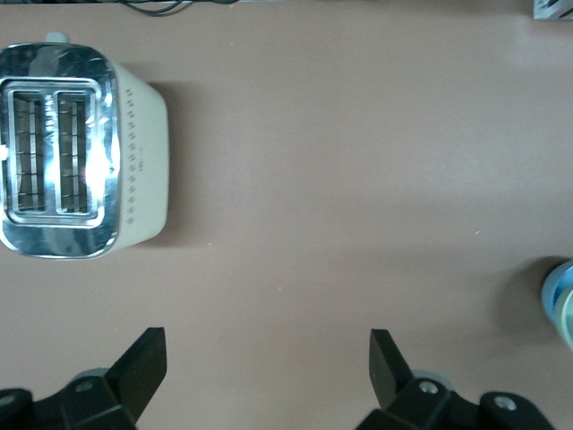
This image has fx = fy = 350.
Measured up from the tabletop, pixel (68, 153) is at 6 inches.
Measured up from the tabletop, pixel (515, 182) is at 0 inches.
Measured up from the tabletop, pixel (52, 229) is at 7 inches.
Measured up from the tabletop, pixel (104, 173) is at 7 inches.
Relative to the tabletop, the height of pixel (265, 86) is 0 inches.
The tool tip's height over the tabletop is 16 inches.
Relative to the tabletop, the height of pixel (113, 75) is 7 inches.
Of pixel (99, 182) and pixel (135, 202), pixel (135, 202) is lower.
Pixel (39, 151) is 6 inches above the tabletop.
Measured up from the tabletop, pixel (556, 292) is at 2 inches.
